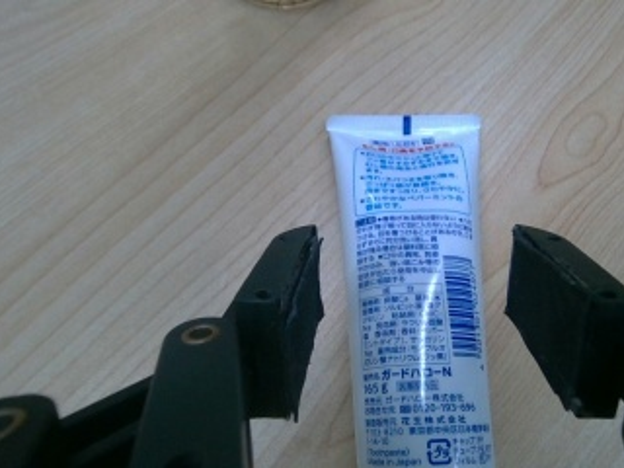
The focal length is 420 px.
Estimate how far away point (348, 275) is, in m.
0.145
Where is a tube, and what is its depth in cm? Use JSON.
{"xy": [410, 293], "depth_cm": 13.0}
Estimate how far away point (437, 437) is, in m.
0.111
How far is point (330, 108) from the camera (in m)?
0.182
